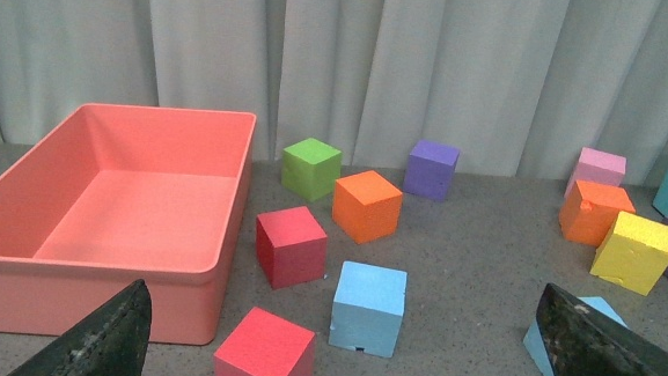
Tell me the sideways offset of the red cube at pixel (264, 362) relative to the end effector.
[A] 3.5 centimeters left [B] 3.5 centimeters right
[A] 3.5 centimeters left
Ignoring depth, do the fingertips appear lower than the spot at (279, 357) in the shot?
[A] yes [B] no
[B] no
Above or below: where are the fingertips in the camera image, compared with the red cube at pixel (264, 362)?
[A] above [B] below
[A] above
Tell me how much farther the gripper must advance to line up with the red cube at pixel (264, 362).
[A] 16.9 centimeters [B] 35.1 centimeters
[A] 16.9 centimeters
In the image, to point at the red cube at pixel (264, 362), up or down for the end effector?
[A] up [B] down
[B] down
